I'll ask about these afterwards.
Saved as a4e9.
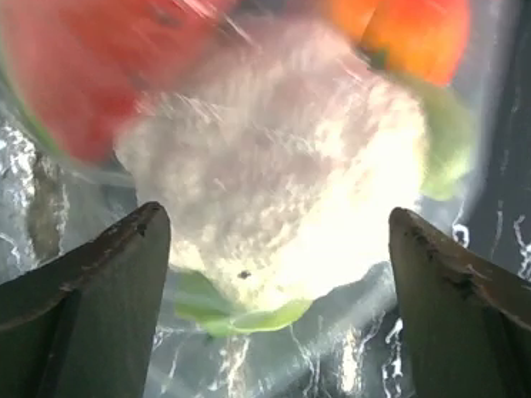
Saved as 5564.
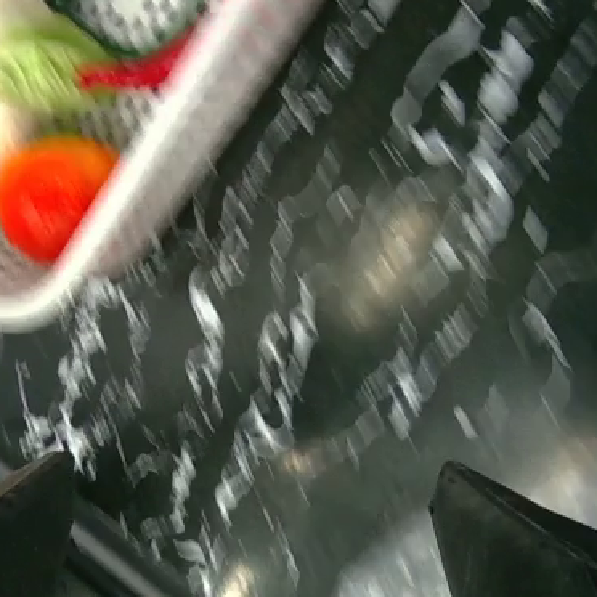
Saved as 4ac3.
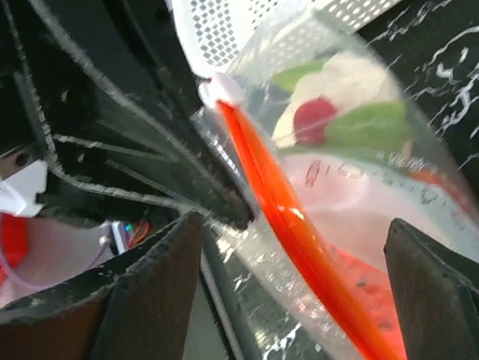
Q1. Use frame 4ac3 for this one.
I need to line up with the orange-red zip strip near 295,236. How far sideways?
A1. 0.2 cm right

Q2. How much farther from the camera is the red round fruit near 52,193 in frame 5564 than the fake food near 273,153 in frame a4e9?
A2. 14.8 cm

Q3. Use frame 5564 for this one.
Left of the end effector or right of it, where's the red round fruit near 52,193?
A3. left

